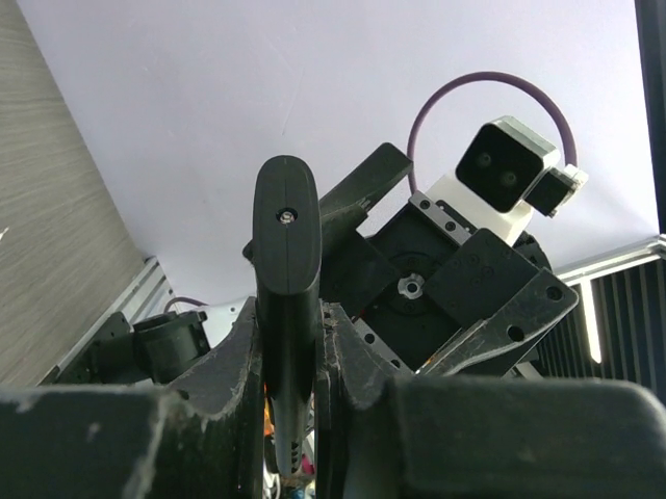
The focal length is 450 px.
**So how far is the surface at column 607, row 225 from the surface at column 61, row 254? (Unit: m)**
That's roughly 0.94 m.

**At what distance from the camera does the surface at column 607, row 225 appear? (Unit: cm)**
Around 89 cm.

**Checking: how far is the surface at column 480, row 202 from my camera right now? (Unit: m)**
About 0.28 m from the camera.

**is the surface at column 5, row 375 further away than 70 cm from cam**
no

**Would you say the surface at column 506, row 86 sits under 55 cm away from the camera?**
no

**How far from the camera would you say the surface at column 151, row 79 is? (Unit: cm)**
Roughly 72 cm from the viewpoint.

